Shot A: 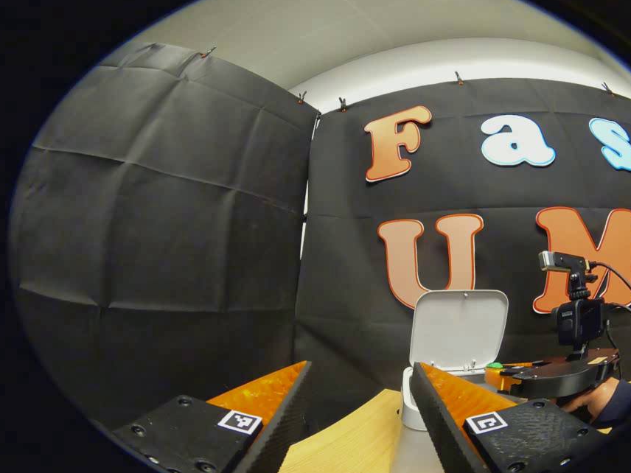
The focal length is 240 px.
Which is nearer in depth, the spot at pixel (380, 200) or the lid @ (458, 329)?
the lid @ (458, 329)
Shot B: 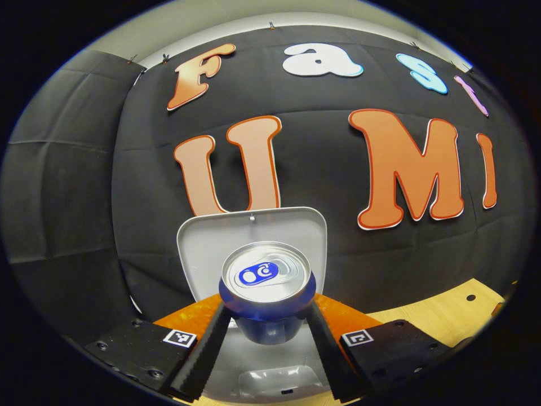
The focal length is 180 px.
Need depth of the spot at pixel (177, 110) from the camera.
49.0 cm
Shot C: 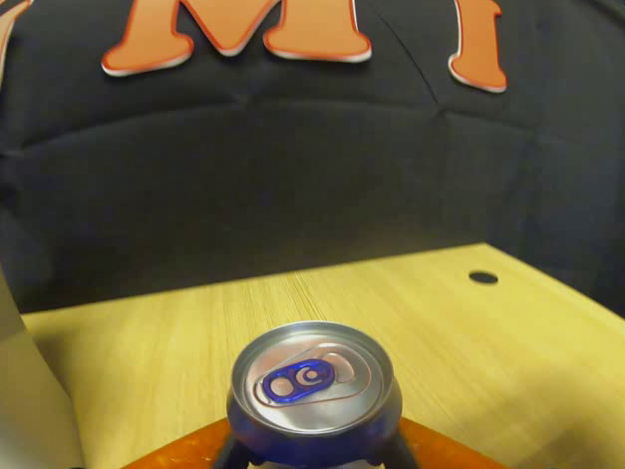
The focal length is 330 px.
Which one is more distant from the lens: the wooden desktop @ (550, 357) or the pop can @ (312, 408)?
the wooden desktop
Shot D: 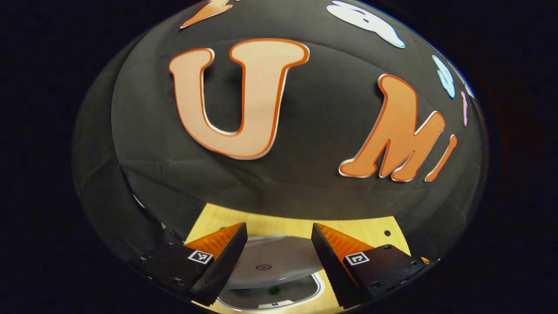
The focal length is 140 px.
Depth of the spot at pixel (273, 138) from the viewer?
29.8 cm
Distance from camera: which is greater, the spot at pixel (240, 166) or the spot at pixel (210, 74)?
the spot at pixel (240, 166)
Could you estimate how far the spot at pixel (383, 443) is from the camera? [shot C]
8.9 cm
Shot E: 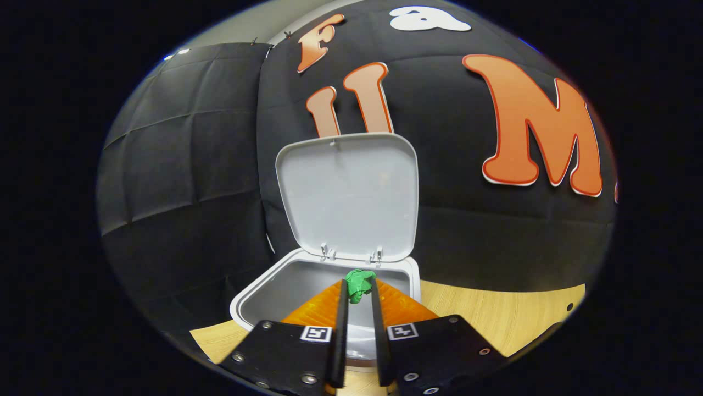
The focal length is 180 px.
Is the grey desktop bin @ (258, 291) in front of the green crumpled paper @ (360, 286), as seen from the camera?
no
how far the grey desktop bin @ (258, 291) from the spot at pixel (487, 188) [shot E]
41.5 cm
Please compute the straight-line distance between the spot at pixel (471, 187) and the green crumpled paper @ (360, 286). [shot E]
28.4 cm
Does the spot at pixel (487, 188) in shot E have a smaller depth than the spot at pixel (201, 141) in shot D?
yes
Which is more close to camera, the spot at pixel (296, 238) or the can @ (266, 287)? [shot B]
the can @ (266, 287)
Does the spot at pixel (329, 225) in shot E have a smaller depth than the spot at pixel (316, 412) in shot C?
no
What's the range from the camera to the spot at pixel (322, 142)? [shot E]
19.6 cm
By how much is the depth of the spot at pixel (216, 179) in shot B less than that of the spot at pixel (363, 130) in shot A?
47.9 cm
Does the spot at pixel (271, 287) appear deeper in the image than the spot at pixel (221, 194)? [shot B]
no
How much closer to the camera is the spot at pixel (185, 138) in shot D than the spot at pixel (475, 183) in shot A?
25.6 cm
